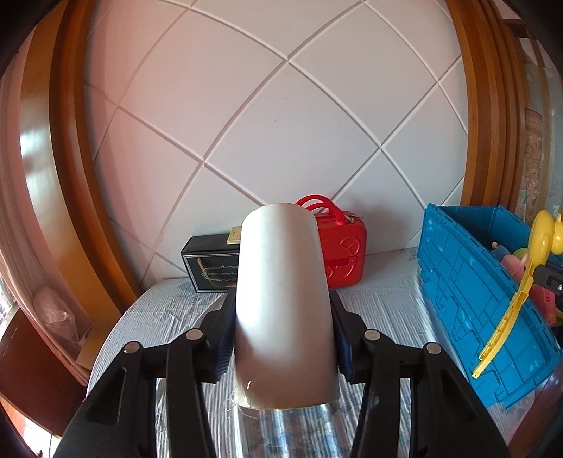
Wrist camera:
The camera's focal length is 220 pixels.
(1) How wide does the white cylinder at 283,303 measure?
Solution: About 41 millimetres.
(2) Roughly how far is the red case at 347,254 from the black box at 207,267 in the actual scene?
Solution: About 451 millimetres.
